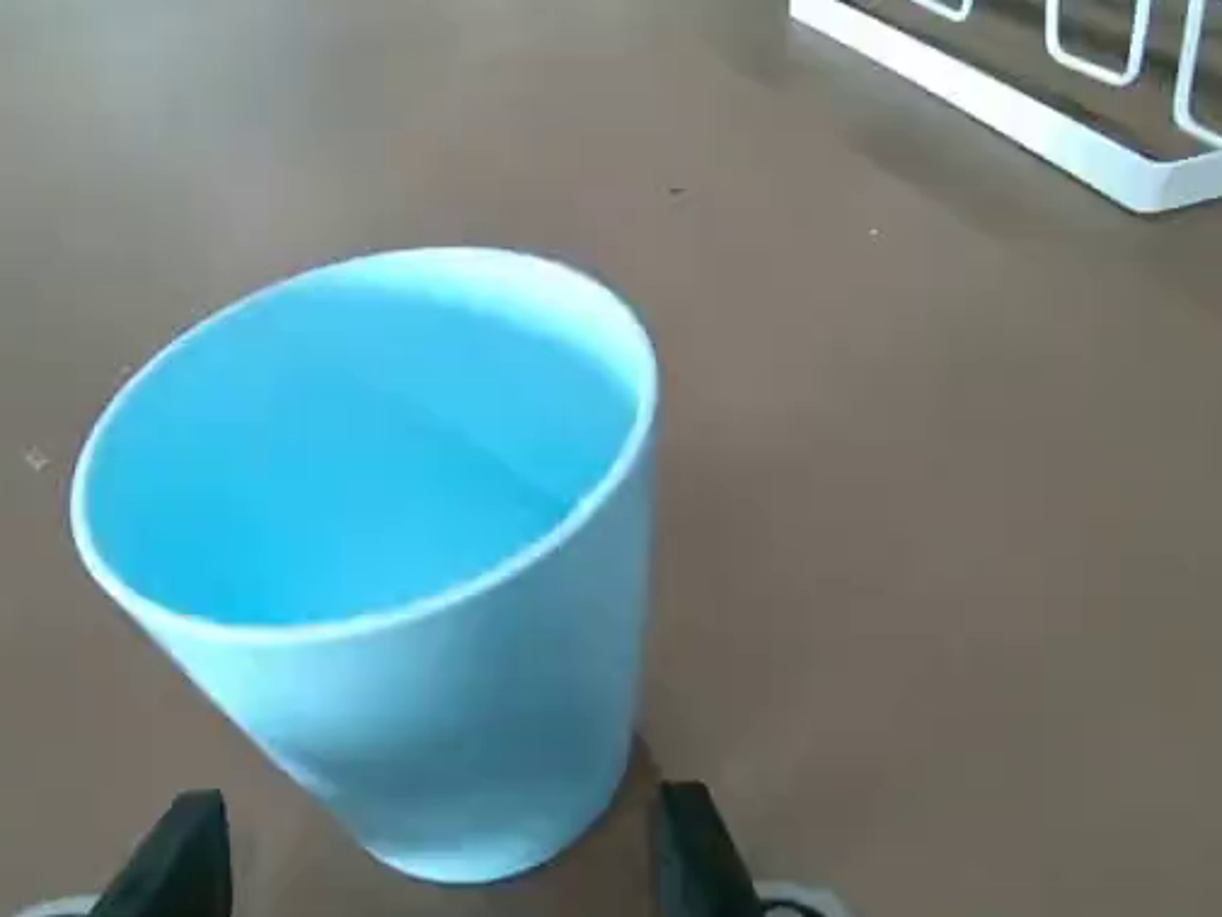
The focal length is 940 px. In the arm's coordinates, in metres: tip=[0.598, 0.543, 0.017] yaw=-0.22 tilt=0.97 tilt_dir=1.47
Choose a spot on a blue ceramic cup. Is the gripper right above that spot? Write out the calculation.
Blue ceramic cup: at (504, 700)
Spot straight below the gripper: (466, 844)
Offset right in the picture ≈ 0.017 m
Offset up in the picture ≈ -0.012 m (as if seen from straight overhead; perspective puts the point's pixel above the landing spot)
Picture right, in the arm's axes = (cos(yaw), sin(yaw)) = (cos(-0.22), sin(-0.22)) = (0.976, -0.218)
Picture up, in the arm's axes = (-sin(yaw), cos(yaw)) = (0.218, 0.976)
Move = offset right * picture right + offset up * picture up = 0.017 * (0.976, -0.218) + (-0.012) * (0.218, 0.976) = (0.014, -0.015) m
New position = tip + move = (0.598, 0.543) + (0.014, -0.015) = (0.612, 0.528) m
Length of the move = sqrt(0.014^2 + (-0.015)^2) = 0.021 m
Lined up (within 0.02 m)? 0.021 >= 0.02, so no
